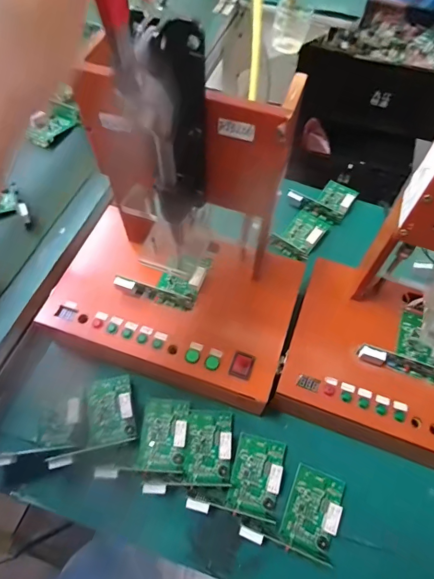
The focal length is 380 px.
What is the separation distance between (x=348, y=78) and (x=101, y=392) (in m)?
1.210

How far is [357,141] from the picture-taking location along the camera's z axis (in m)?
1.262

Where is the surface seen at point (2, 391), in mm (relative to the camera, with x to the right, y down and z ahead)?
(-290, 137, 512)

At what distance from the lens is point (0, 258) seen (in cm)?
54.6

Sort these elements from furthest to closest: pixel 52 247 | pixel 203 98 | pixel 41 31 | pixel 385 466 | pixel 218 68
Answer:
pixel 218 68 → pixel 52 247 → pixel 385 466 → pixel 203 98 → pixel 41 31

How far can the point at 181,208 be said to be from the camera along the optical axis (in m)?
0.379

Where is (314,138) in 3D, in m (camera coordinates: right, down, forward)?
(0.335, -0.516, 1.280)

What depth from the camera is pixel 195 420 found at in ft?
1.541

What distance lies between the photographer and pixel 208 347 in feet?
1.490

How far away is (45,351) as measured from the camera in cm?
53.4

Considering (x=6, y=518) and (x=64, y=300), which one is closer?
(x=64, y=300)

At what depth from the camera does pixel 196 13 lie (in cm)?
99.3

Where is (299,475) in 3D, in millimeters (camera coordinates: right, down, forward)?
(97, 220, 443)

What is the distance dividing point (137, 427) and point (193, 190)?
11.77 inches

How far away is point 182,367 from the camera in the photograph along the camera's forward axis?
1.464 ft

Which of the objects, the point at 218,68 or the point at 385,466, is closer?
the point at 385,466

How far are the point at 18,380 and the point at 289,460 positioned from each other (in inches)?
14.88

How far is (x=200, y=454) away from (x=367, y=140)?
3.861 ft

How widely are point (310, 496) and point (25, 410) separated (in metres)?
0.375

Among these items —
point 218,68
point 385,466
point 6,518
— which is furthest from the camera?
point 6,518

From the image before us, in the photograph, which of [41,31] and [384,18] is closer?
[41,31]

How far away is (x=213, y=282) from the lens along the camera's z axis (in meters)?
0.504

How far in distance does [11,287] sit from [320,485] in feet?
1.560
